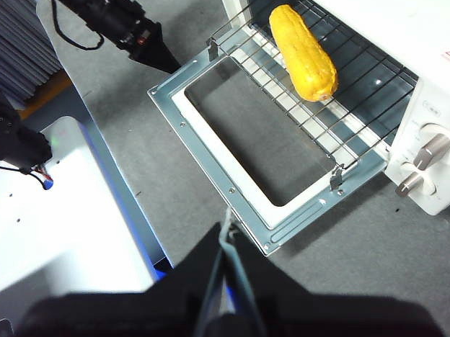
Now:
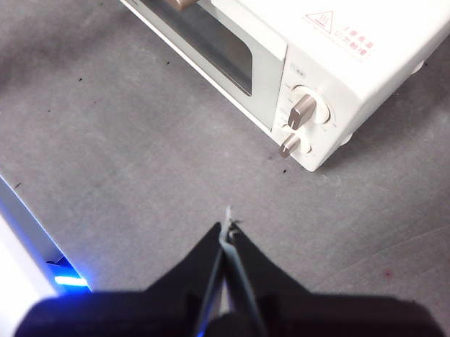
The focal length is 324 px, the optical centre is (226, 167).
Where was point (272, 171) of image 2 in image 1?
[382, 208]
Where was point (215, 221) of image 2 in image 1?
[314, 253]
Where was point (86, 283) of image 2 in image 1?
hidden
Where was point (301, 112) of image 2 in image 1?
[432, 153]
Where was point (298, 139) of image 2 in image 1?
[421, 179]
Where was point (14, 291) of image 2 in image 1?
[125, 288]
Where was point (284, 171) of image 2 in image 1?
[397, 210]
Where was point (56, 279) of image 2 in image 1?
hidden
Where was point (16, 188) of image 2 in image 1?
[137, 195]
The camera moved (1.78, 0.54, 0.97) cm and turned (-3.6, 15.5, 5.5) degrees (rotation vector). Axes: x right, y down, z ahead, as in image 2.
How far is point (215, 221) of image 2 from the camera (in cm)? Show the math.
Match in image 1: (314, 253)
Lens distortion: small
Corrected for the turn = (314, 253) rotated by (3.6, -15.5, -5.5) degrees = (230, 224)
Shift in x = 230 - 215 = 15 px
Pixels from centre = 230 - 226 = 4 px
Depth = (focal length × move right - pixels from centre × move ahead) / shift = (324 × 1.78 - 4 × 0.97) / 15 = (576.72 - 3.88) / 15 = 572.84 / 15 = 38.2 cm
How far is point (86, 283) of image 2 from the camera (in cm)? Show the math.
Match in image 1: hidden, so can't triangulate
Estimated depth ≈ 36.8 cm
